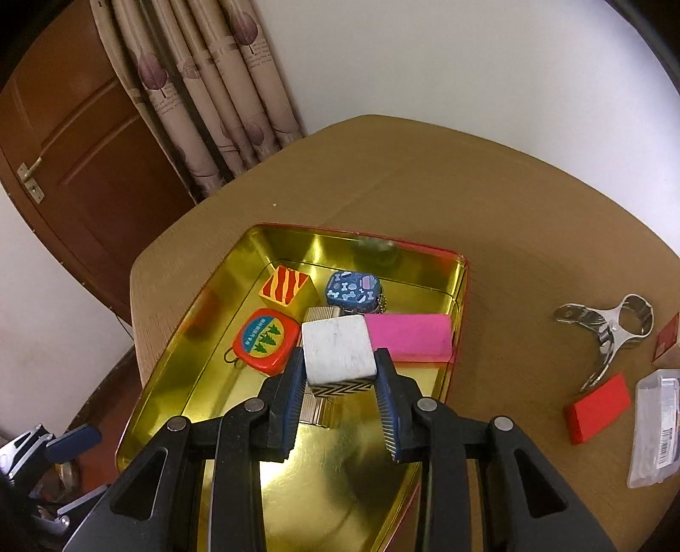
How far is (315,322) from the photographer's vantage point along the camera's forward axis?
0.388ft

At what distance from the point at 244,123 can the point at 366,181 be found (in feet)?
1.947

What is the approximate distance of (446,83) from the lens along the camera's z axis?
31.5 centimetres

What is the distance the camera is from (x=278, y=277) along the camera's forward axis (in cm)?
19.8

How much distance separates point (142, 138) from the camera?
19.99 inches

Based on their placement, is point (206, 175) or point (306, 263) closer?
point (306, 263)

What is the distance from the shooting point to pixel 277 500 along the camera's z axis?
5.09 inches

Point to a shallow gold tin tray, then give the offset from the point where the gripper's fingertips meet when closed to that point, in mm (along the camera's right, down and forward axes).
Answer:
[179, 361], offset (-127, 21, 48)

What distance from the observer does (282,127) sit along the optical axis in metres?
0.700

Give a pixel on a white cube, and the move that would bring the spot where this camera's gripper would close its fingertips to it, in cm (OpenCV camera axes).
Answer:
[338, 349], offset (0.0, -1.1, -1.9)

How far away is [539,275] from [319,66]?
66.8cm

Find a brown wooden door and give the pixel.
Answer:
[73,141]

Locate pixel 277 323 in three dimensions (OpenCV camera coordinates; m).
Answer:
(-0.044, 0.025, 0.189)

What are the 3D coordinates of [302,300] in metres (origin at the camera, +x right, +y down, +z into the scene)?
(-0.026, 0.008, 0.196)

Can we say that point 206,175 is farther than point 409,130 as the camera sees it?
Yes

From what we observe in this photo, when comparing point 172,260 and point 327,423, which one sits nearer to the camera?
point 327,423

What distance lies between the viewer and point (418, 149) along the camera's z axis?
1.113 feet

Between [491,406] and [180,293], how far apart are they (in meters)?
0.330

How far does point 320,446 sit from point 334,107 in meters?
0.719

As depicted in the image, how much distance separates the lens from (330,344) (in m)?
0.112

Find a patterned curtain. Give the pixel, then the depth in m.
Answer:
[213,98], 0.545 m
